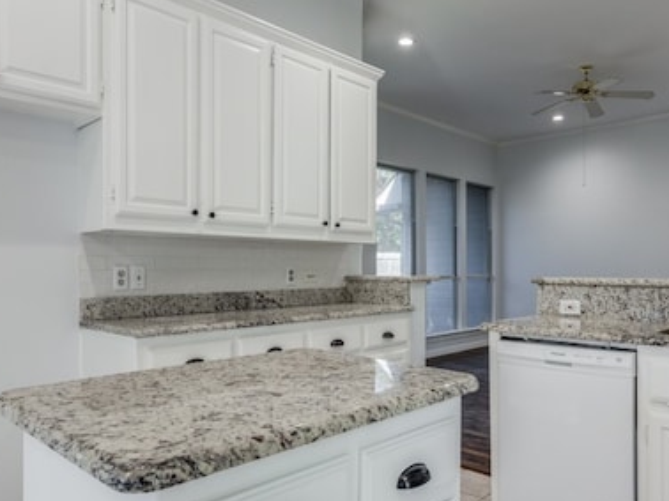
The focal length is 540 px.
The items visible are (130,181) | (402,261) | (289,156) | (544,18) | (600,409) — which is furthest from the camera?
(402,261)

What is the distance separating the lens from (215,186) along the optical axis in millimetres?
2702

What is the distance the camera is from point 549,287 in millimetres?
2581

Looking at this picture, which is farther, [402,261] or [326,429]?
[402,261]

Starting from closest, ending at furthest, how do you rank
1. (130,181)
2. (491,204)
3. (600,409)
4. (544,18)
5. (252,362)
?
1. (252,362)
2. (600,409)
3. (130,181)
4. (544,18)
5. (491,204)

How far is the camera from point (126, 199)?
95.5 inches

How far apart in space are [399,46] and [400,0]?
774mm

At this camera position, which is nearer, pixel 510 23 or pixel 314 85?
pixel 314 85

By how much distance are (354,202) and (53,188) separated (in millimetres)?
1583

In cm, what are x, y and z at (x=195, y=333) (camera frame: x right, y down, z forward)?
(-58, 35, 238)

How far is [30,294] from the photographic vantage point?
2457 mm

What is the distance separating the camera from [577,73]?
5.01 m

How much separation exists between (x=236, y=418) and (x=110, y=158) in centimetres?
184

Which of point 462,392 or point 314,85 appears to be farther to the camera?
point 314,85

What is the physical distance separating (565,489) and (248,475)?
1.69 metres

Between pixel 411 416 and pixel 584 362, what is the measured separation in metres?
1.19

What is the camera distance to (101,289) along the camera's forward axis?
266cm

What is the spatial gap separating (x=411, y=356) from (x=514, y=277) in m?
4.49

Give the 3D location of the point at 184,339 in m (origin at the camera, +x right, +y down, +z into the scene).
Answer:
(-0.61, 0.37, 2.35)

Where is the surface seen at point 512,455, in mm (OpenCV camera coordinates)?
(735, 846, 2140)

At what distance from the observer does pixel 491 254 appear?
24.8ft

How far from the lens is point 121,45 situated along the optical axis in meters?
2.42

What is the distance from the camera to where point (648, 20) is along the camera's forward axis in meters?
3.84
